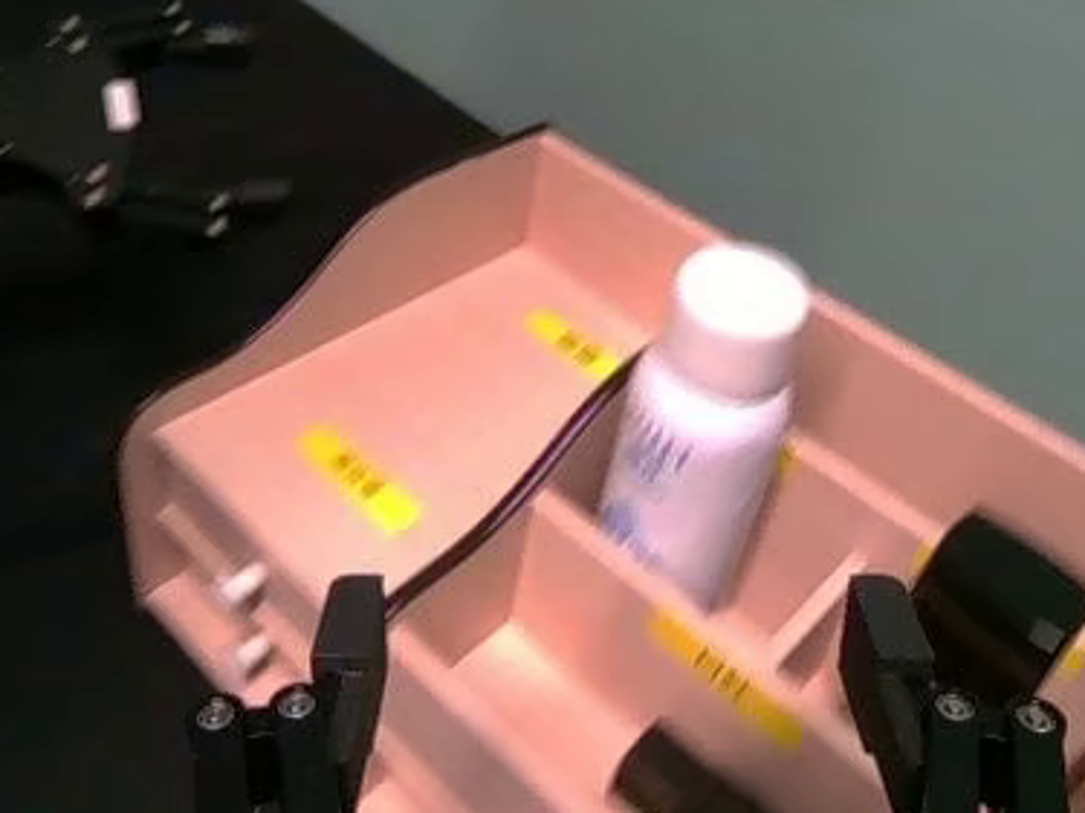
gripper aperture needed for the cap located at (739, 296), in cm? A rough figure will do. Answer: Probably around 3 centimeters.
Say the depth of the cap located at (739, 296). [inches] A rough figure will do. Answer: The camera is 11 inches from the cap located at (739, 296).
